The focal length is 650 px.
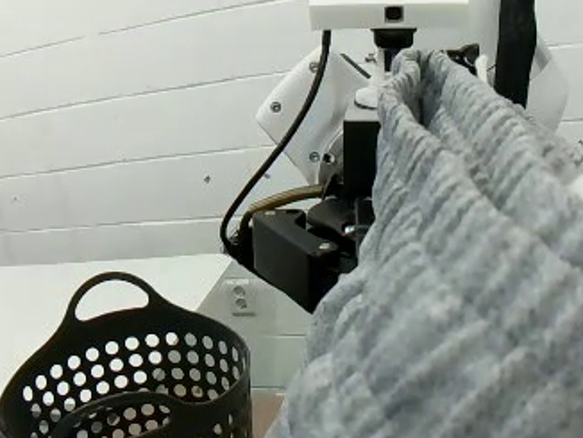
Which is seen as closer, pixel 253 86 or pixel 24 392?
pixel 24 392

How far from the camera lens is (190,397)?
70.0cm

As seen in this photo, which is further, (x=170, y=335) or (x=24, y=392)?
(x=170, y=335)

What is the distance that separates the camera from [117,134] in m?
1.807

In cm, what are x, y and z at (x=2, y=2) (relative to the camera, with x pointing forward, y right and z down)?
(174.8, -86.4, -66.2)

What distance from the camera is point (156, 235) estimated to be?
1.872m

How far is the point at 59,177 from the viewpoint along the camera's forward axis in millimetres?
1884

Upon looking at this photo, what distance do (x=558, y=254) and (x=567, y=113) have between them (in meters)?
1.674

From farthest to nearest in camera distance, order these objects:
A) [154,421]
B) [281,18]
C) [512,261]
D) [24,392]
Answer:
1. [281,18]
2. [154,421]
3. [24,392]
4. [512,261]

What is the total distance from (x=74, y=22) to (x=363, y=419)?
6.097 ft

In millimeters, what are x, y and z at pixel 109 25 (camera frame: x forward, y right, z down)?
(1715, -504, -546)

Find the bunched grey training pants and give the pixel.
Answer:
(492, 367)

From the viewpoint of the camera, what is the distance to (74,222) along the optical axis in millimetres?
1919

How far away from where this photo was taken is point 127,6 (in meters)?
1.690

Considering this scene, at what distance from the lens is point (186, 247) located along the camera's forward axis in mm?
1861

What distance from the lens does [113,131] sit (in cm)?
180.4

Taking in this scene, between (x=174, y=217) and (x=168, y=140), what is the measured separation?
0.225m

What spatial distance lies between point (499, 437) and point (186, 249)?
182.2 centimetres
